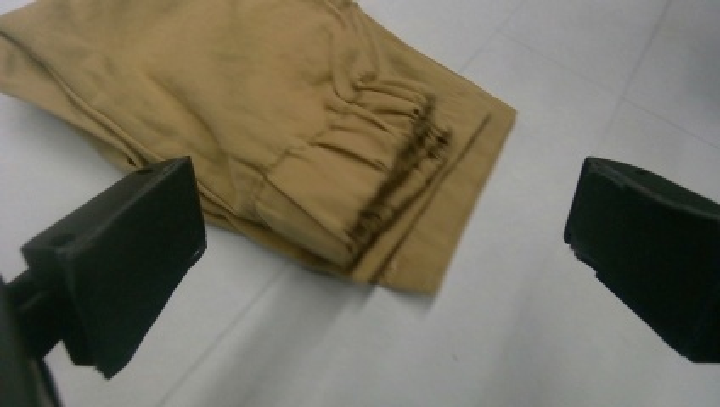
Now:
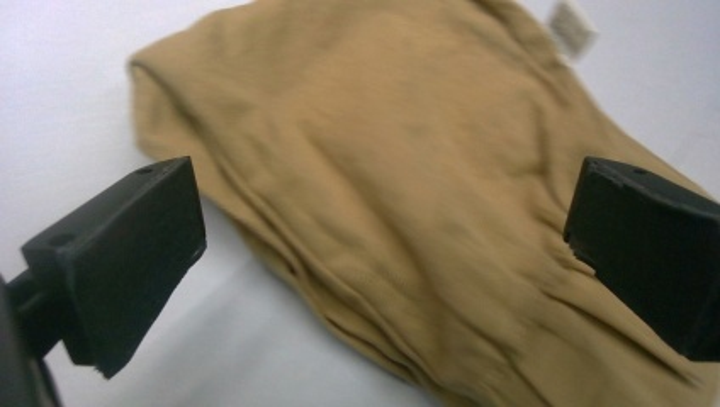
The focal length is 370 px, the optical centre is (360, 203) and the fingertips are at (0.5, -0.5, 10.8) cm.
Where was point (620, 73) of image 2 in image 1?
[423, 12]
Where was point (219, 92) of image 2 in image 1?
[60, 41]
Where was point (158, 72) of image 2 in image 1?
[8, 32]
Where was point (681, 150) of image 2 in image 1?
[469, 62]
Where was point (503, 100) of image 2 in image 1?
[307, 33]
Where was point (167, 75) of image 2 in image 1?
[14, 33]
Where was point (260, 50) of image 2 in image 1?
[106, 15]
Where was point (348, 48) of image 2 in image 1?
[183, 9]
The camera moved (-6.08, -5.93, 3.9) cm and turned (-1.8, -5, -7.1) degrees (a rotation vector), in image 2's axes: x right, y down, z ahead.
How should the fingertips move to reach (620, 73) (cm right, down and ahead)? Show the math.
Match in image 1: (423, 12)
Lens distortion: small
Without the rotation = (423, 12) rotated by (1.8, 5, 7.1) degrees = (483, 4)
Disparity in x = 483 - 620 = -137 px
Pixels from centre = 483 - 360 = 123 px
Depth = (focal length × move right - pixels from centre × move ahead) / disparity = (370 × (-6.08) - 123 × 3.9) / (-137) = (-2249.6 - 479.7) / (-137) = -2729.3 / (-137) = 19.9 cm
Right of the camera ≈ 14.2 cm
Down from the camera ≈ -7.1 cm
Offset = (right, down, depth) - fingertips = (14.2, -7.1, 19.9) - (0.5, -0.5, 10.8) = (13.7, -6.6, 9.1) cm
Between the fingers? no
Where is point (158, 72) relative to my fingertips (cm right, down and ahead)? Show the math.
Match in image 1: (8, 32)
Lens distortion: too large to triangulate
Depth ≈ 11.7 cm
Right of the camera = (x - centre x) × depth / focal length = (158 - 360) × 11.7 / 370 = -6.4 cm
Down from the camera = (y - centre y) × depth / focal length = (72 - 203) × 11.7 / 370 = -4.1 cm
Offset = (right, down, depth) - fingertips = (-6.4, -4.1, 11.7) - (0.5, -0.5, 10.8) = (-6.9, -3.6, 0.9) cm
Between the fingers? no
